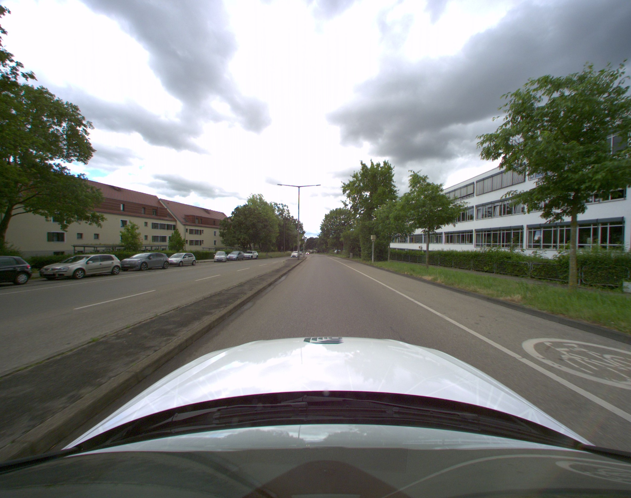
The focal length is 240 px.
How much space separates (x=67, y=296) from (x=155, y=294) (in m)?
3.25

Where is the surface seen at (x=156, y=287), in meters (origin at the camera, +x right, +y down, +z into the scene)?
(-7.42, 1.76, 10.69)

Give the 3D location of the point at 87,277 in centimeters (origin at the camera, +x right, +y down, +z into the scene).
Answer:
(-1507, 192, 1528)

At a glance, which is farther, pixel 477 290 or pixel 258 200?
pixel 258 200

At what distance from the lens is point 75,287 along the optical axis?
10780mm

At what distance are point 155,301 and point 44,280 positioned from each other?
13.1 m

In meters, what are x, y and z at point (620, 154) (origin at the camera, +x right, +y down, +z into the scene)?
(7.09, -2.16, 5.56)

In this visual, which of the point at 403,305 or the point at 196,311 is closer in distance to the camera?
the point at 196,311

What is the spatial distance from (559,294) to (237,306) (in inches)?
329

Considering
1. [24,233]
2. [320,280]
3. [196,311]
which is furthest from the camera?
[24,233]

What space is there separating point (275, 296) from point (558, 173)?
8.69m

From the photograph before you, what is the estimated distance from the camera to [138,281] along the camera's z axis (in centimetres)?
1275

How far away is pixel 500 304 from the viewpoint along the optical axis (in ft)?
21.0

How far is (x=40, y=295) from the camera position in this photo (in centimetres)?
889

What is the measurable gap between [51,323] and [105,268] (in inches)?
538

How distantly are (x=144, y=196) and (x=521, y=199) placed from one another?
6762 cm

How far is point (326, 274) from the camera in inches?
589

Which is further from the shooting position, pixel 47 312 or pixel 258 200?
pixel 258 200

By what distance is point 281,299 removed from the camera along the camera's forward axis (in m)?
7.36

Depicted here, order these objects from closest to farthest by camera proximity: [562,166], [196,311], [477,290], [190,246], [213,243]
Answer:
[196,311] → [562,166] → [477,290] → [190,246] → [213,243]

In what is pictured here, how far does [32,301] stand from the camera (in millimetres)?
7766

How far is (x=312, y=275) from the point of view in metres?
14.6

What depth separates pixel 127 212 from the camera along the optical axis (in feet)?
150
